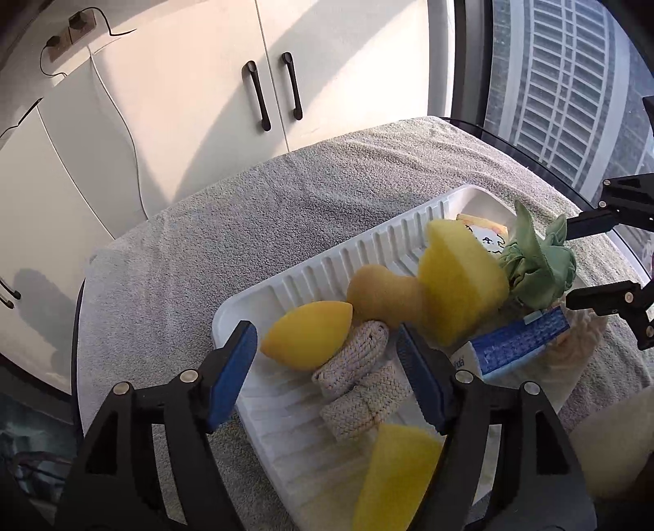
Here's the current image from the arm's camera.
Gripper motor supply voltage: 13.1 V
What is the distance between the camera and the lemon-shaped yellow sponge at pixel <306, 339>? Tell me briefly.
The camera is separated from the lemon-shaped yellow sponge at pixel <306, 339> by 13.3 centimeters.
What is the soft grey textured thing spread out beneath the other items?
A grey towel
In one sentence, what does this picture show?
Black robot grippers are positioned around a white tray of sponges, cloth items and a packet on a grey towel, with white cabinets behind.
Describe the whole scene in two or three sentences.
A white ribbed tray sits on a grey towel and holds yellow and tan sponge-like items, two knitted bundles, a bunched green cloth and a blue and white packet. Black gripper arms with blue pads reach in from the bottom, and more black gripper parts show at the right. White cabinets with black handles stand behind, and a tall building is visible at the upper right.
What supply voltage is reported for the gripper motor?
13.1 V
